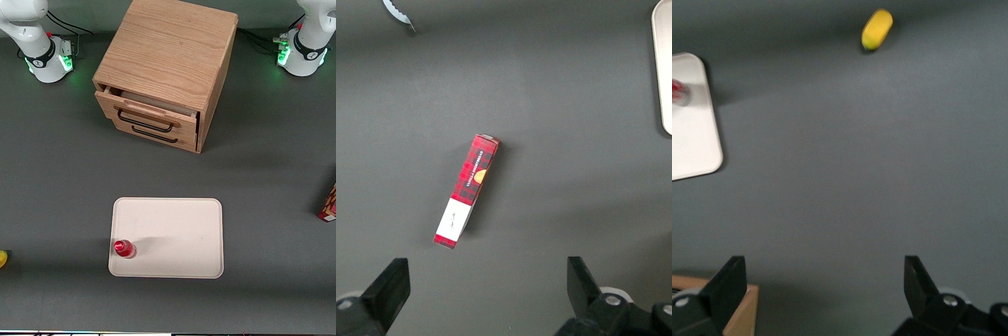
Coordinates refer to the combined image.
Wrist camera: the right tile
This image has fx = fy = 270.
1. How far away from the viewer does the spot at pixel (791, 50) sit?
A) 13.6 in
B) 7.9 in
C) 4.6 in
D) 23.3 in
D
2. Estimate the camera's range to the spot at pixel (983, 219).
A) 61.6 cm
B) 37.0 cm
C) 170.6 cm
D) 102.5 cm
A
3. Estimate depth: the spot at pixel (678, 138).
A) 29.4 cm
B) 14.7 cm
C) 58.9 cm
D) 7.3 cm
C
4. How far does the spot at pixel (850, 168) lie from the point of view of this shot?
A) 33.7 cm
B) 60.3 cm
B
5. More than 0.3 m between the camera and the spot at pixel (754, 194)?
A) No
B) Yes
B
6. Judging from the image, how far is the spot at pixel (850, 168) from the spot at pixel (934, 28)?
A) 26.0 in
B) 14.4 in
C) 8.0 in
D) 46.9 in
B
